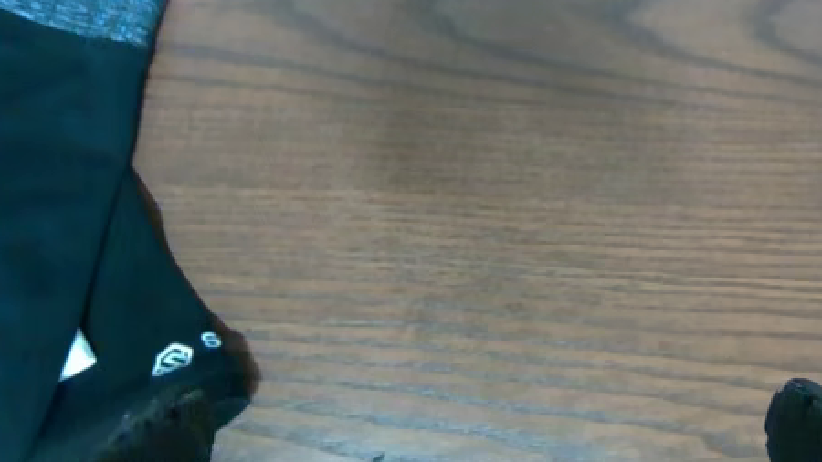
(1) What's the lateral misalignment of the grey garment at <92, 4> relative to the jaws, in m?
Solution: Left by 0.211 m
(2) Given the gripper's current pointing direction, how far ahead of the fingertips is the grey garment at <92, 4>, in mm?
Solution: 253 mm
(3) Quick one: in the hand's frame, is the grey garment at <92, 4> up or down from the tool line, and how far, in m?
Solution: Up by 0.030 m
